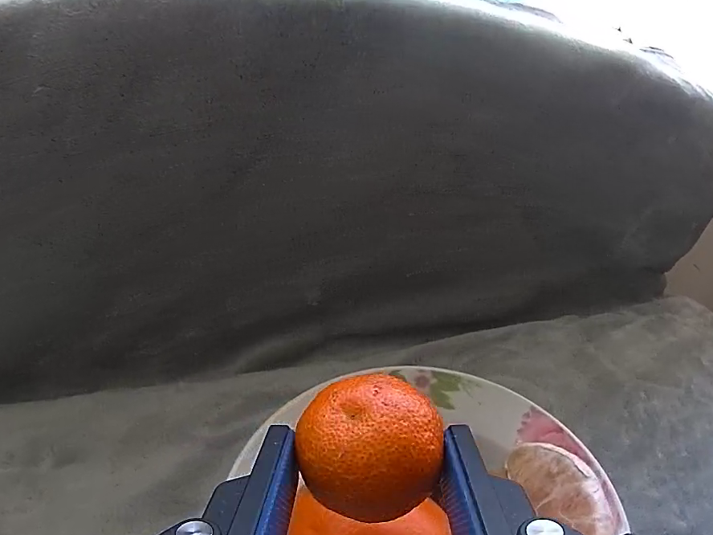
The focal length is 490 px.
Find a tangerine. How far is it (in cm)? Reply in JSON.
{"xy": [369, 449], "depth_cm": 10.5}
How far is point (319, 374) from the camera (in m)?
0.276
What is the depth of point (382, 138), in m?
0.226
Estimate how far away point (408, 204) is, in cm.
25.9
